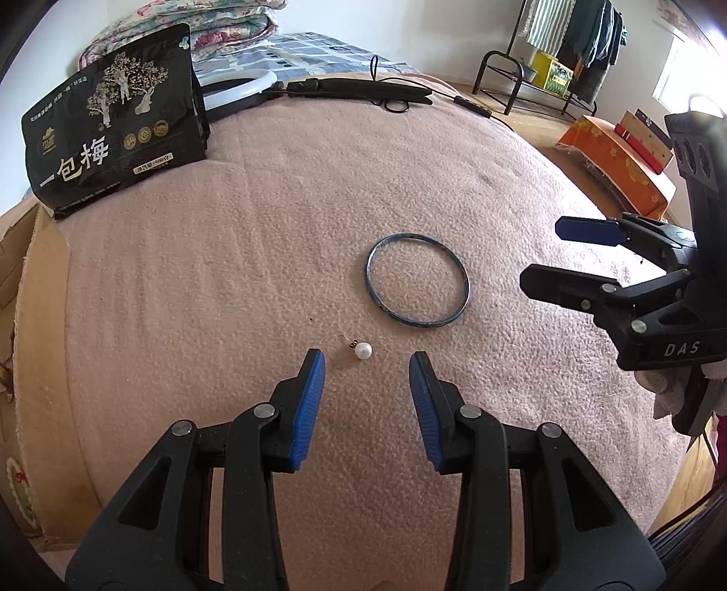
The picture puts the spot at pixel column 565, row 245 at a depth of 22.0 centimeters.
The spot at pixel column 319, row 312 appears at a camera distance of 15.6 centimeters.
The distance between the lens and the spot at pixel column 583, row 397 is 14.2 centimeters.
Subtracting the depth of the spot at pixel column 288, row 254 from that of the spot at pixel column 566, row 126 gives 147.0 centimeters.
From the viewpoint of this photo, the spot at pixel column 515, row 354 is 15.5 centimeters away.
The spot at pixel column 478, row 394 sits 13.9 centimeters from the camera.
